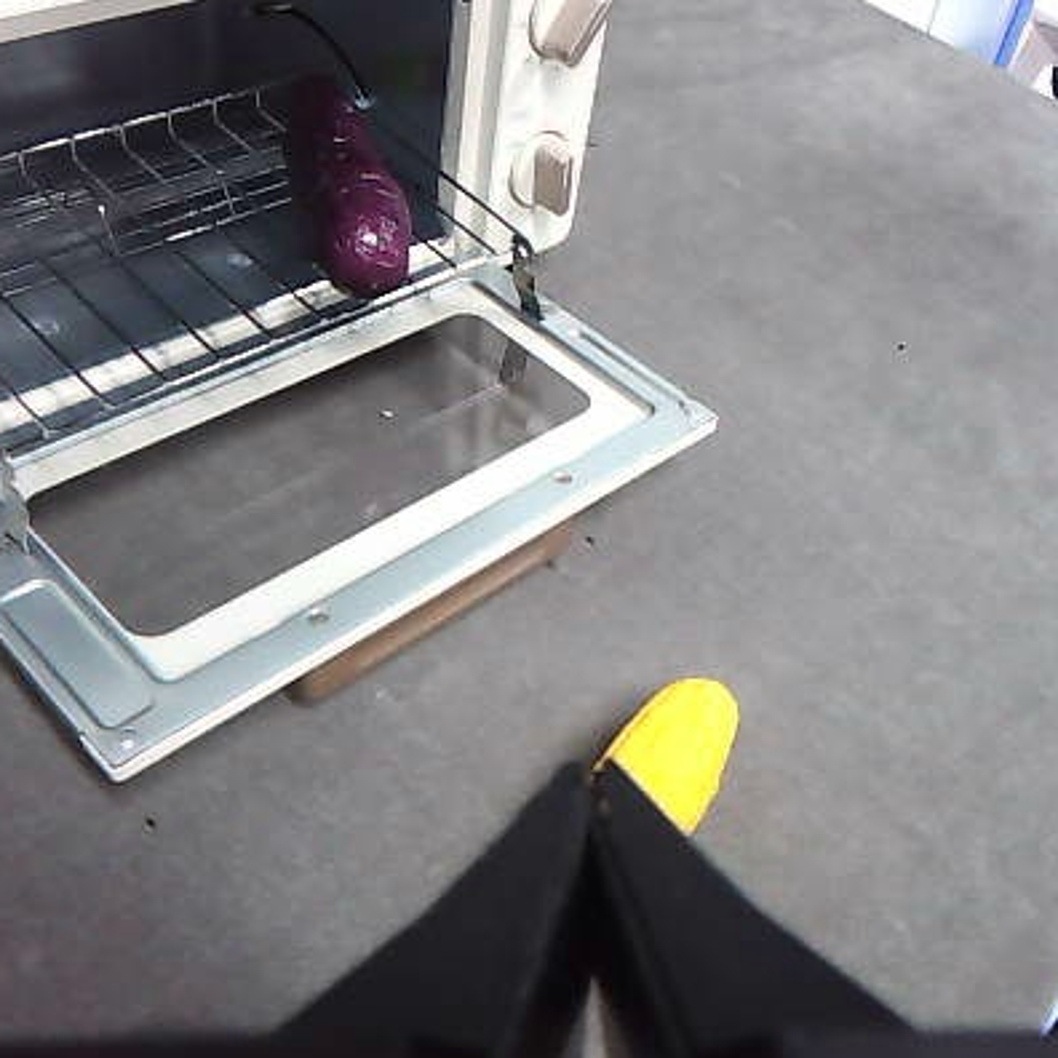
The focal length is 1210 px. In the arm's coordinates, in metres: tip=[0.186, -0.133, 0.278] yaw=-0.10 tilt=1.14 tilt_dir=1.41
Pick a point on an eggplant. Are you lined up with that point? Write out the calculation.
Eggplant: pixel (356, 191)
Where the gripper would land if lowered vertically: below the picture
Offset right in the picture ≈ -0.073 m
Offset up in the picture ≈ 0.367 m
Picture right, in the arm's axes = (cos(yaw), sin(yaw)) = (cos(-0.10), sin(-0.10)) = (0.995, -0.100)
Picture up, in the arm's axes = (-sin(yaw), cos(yaw)) = (0.100, 0.995)
Move = offset right * picture right + offset up * picture up = -0.073 * (0.995, -0.100) + 0.367 * (0.100, 0.995) = (-0.036, 0.372) m
Goal = tip + move = (0.186, -0.133) + (-0.036, 0.372) = (0.150, 0.239) m
Length of the move = sqrt((-0.036)^2 + 0.372^2) = 0.374 m
Lined up (within 0.02 m)? 0.374 >= 0.02, so no
